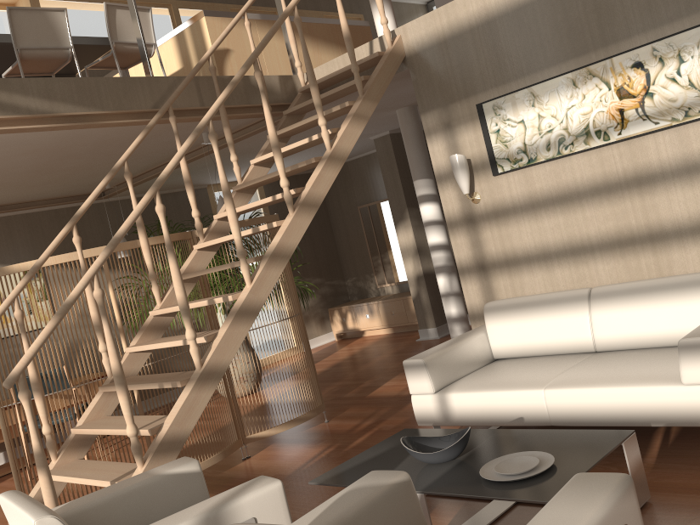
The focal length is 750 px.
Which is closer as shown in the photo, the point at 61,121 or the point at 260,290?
the point at 260,290

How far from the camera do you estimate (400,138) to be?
8566mm

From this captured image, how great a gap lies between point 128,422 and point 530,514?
1.83m

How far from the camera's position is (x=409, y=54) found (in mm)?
5253

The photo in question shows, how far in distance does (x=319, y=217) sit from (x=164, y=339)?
21.2 ft

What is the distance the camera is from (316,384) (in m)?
5.80

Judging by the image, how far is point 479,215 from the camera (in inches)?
201

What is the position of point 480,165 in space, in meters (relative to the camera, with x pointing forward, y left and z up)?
(5.03, -0.88, 0.65)

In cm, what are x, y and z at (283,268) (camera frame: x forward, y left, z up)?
(422, 37, -3)

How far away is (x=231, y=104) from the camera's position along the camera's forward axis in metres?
5.49

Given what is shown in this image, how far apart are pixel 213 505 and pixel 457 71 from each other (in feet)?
11.3

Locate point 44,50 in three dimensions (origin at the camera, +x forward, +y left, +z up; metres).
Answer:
(5.52, 2.23, 1.55)

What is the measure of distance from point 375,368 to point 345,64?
322cm

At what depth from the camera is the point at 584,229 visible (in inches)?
181

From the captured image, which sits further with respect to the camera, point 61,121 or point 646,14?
point 61,121

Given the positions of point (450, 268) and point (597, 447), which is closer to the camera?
point (597, 447)

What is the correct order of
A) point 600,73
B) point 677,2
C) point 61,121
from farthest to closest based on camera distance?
point 61,121 → point 600,73 → point 677,2

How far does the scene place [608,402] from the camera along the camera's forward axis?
3489 millimetres

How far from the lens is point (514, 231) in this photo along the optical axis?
16.2 ft

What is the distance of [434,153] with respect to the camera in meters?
5.27

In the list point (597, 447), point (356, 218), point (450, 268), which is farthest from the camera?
point (356, 218)

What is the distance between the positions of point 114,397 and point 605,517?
130 inches

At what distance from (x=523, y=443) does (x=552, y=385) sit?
1.91 ft
